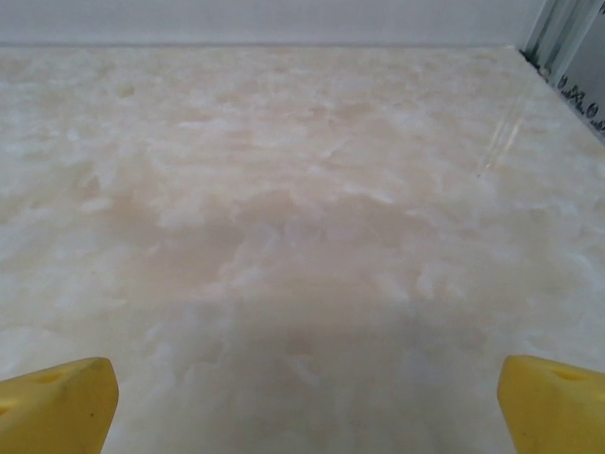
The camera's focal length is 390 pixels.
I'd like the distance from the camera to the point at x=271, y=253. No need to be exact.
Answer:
Around 22 cm
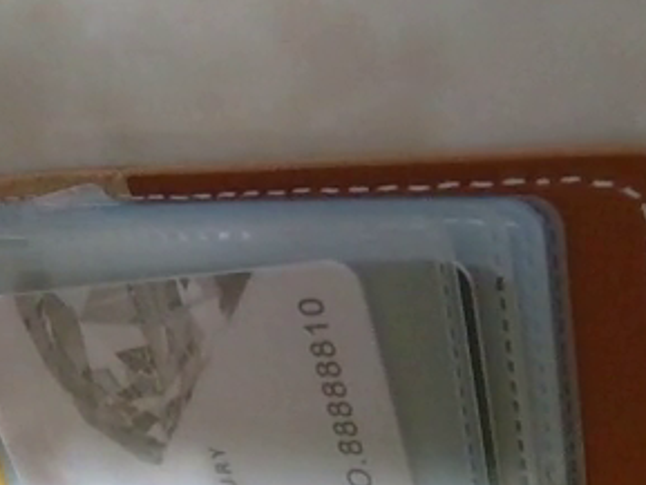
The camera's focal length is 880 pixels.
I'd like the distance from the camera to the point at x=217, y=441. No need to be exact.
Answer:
Around 10 cm
